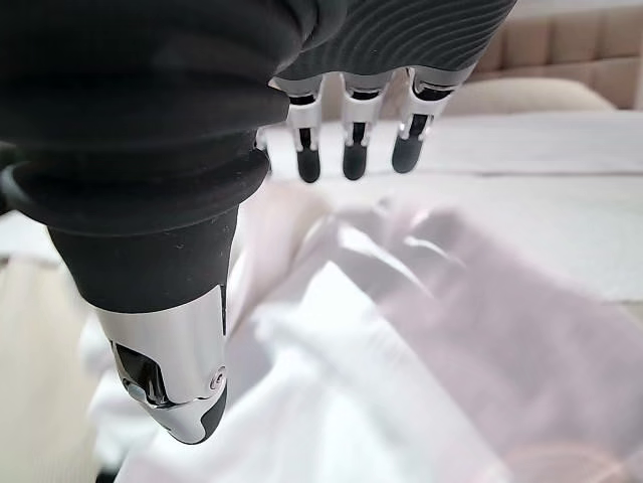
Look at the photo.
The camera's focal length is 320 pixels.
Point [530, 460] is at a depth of 200 mm.
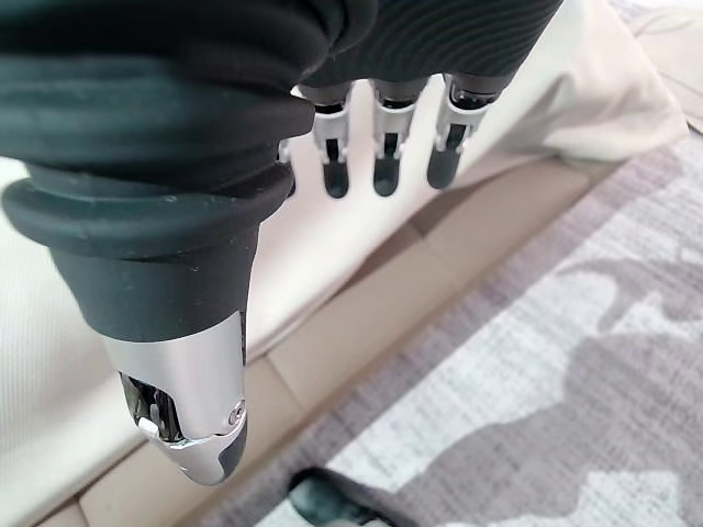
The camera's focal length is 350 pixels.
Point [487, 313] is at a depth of 615 mm.
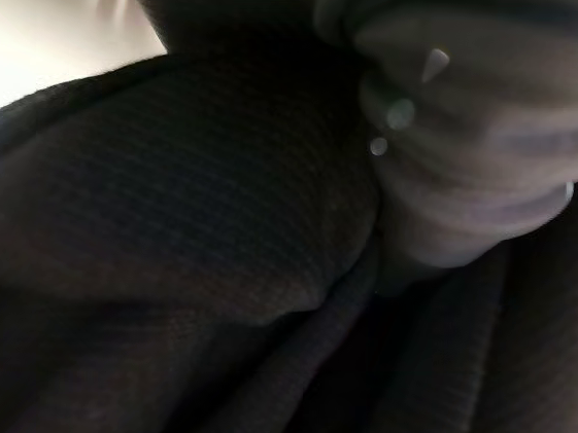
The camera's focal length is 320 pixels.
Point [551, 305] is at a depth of 66 mm.
